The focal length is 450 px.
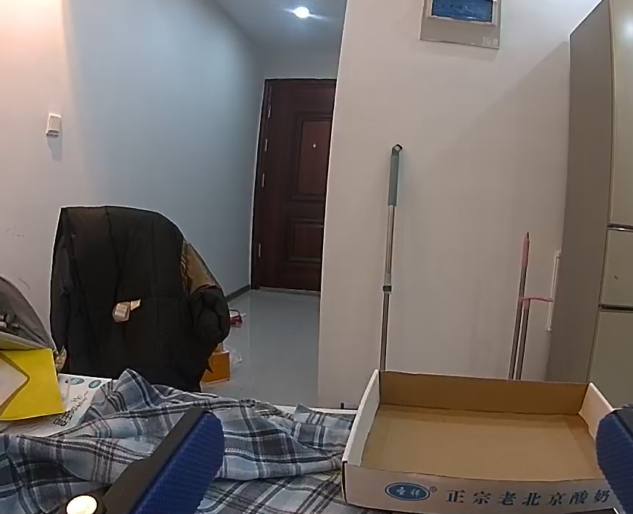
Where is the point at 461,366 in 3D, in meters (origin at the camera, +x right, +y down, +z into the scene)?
(0.573, 0.440, 1.695)

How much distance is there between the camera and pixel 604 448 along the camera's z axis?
3.40 inches

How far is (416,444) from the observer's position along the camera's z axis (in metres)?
0.382

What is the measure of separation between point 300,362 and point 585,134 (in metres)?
1.982

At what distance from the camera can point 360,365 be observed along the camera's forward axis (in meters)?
1.799

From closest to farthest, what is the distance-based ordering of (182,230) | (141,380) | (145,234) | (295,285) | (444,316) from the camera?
(141,380), (145,234), (444,316), (182,230), (295,285)

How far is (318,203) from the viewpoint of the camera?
4.392 metres

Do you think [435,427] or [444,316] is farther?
[444,316]

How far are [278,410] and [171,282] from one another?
3.601 feet

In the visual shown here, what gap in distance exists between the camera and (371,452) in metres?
0.371

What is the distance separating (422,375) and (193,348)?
1.181m

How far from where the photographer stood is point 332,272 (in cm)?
178.5

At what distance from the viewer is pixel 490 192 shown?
1.628 meters

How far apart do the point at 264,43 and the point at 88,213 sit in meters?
3.255

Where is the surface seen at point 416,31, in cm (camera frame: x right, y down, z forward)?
(36.4, -92.2, 163.1)

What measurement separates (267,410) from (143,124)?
2.481m

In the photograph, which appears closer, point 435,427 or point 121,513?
point 121,513

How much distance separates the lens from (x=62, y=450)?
268mm

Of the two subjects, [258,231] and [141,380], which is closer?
[141,380]

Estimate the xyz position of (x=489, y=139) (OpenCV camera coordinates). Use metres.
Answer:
(0.652, -0.466, 1.613)

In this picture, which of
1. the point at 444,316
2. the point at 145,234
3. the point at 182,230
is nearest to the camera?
the point at 145,234

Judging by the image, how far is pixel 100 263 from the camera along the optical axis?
137.2 cm

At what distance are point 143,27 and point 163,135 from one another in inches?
28.86
